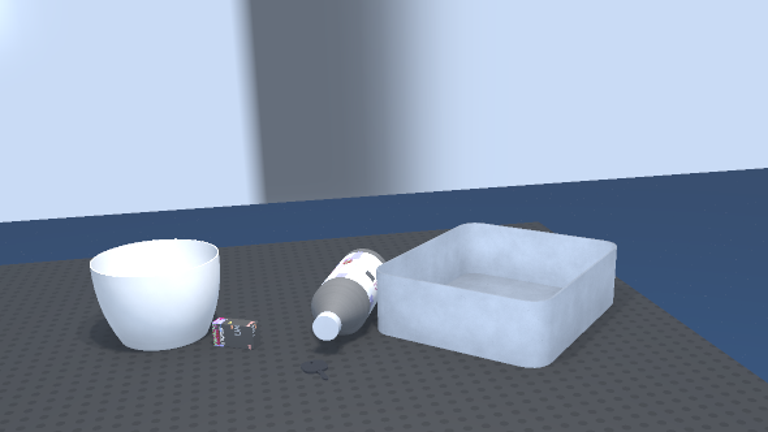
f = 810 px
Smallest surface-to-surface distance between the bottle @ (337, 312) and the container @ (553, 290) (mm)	6 millimetres
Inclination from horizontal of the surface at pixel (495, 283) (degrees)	1 degree
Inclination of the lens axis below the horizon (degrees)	15 degrees
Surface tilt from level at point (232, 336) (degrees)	90 degrees
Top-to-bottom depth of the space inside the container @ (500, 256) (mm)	75 millimetres
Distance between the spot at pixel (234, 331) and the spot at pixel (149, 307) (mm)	98 millimetres
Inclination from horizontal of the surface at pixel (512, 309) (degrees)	90 degrees
